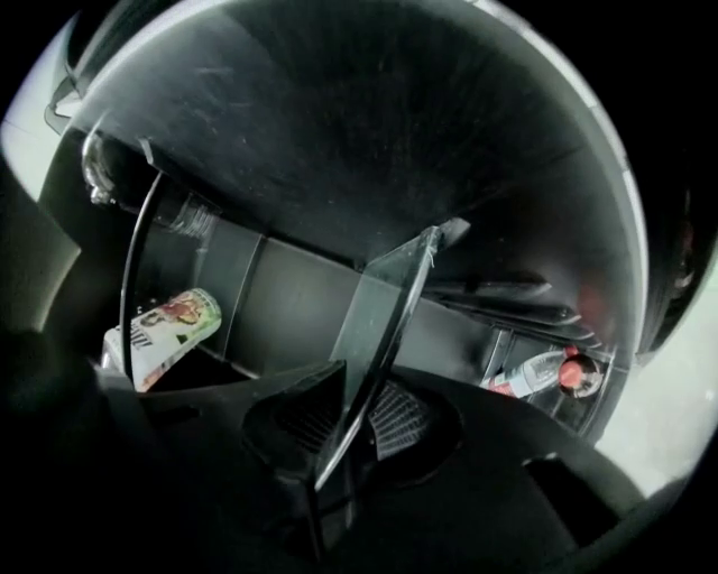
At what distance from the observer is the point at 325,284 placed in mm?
296

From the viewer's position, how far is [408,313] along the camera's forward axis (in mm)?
82

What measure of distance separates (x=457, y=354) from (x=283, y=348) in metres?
0.37

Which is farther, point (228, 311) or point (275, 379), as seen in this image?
point (228, 311)

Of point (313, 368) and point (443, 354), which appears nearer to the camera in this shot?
point (313, 368)

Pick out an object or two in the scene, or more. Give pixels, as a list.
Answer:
- drink can (168,331)
- red-capped bottle (540,369)
- clear glass shelf (386,302)

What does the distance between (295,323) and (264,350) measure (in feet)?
0.29

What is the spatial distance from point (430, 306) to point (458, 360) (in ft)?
0.52

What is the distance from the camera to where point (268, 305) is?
0.944 ft

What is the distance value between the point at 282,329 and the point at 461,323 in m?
0.37

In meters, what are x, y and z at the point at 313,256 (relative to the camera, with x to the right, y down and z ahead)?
(-0.081, -0.045, 0.291)

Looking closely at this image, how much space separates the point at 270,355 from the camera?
0.29 m

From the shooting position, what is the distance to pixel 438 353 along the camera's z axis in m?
0.33

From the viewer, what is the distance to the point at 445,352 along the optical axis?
32.8 centimetres

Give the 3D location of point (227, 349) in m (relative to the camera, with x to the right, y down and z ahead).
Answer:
(-0.269, 0.138, 0.279)

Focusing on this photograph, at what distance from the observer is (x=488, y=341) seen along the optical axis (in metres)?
0.34

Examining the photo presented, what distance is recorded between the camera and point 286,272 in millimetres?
288

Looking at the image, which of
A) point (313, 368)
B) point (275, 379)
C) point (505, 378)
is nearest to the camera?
point (275, 379)
